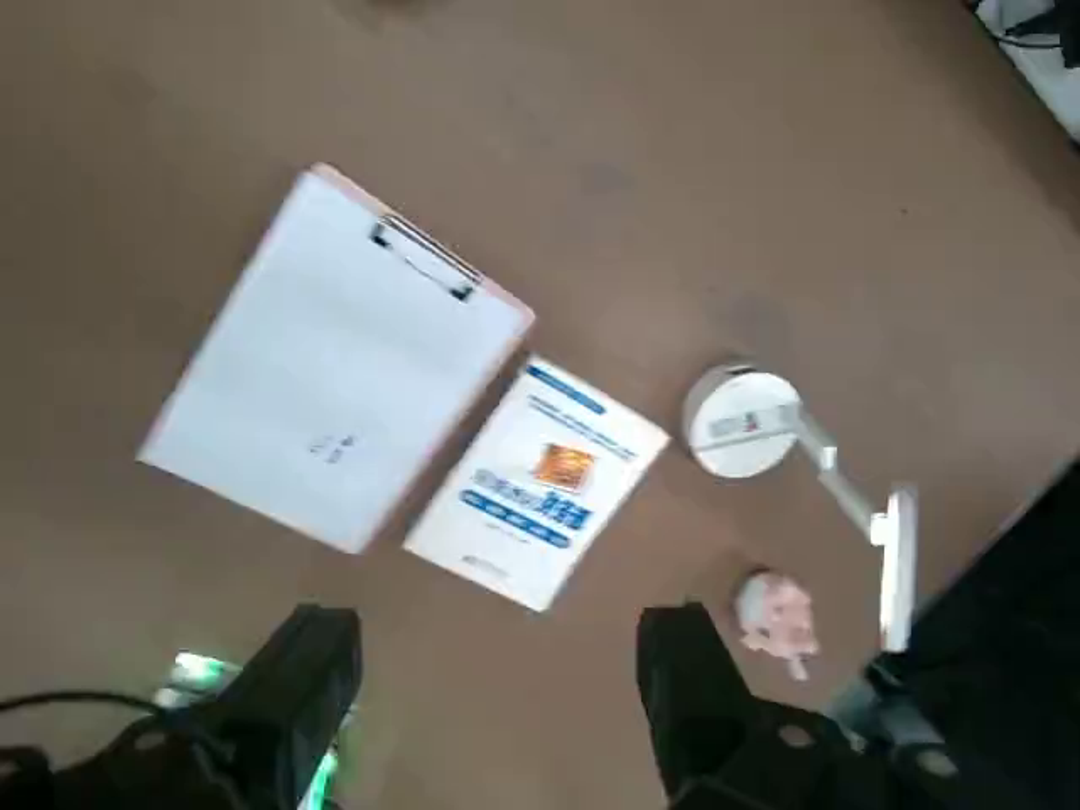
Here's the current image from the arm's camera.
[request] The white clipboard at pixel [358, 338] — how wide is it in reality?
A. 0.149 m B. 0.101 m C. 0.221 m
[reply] C.
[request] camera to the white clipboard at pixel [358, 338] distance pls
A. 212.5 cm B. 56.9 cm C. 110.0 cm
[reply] B.
